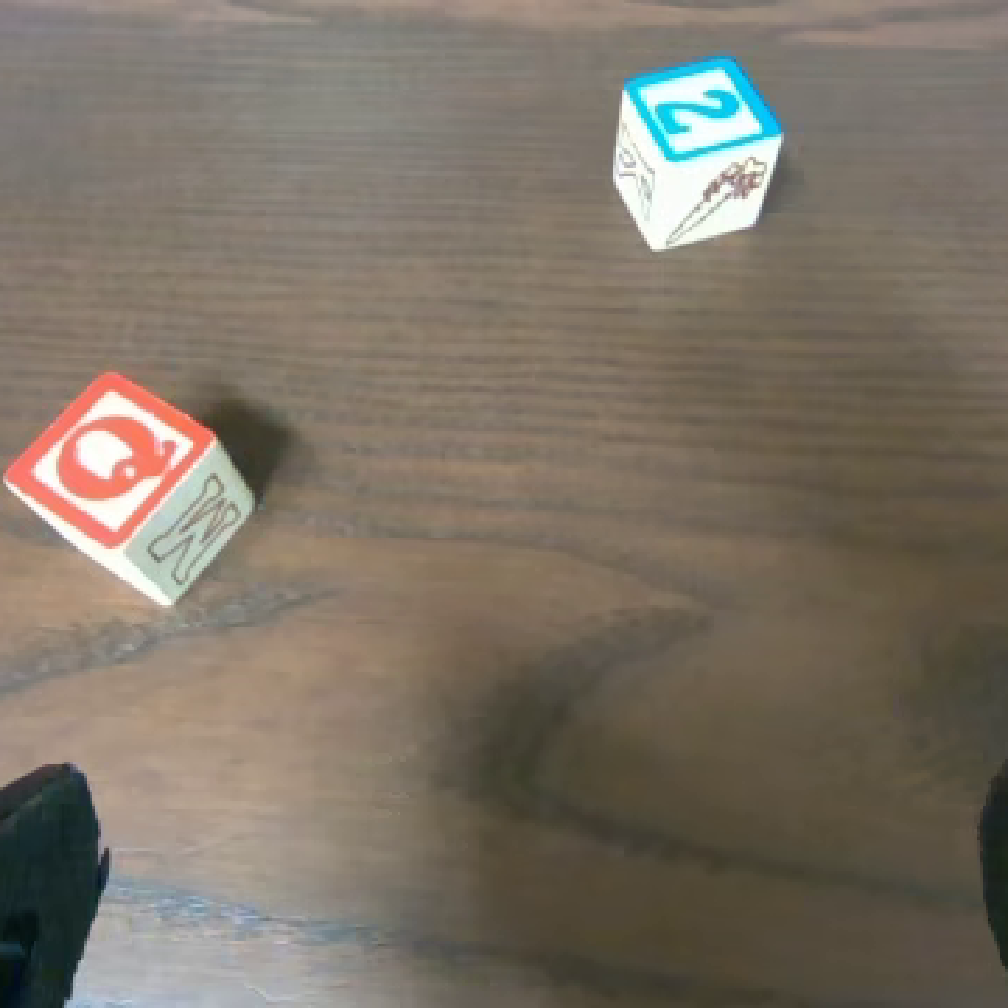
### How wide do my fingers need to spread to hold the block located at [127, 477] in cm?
4.0

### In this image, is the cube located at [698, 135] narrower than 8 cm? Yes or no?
yes

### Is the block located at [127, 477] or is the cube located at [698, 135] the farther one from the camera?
cube

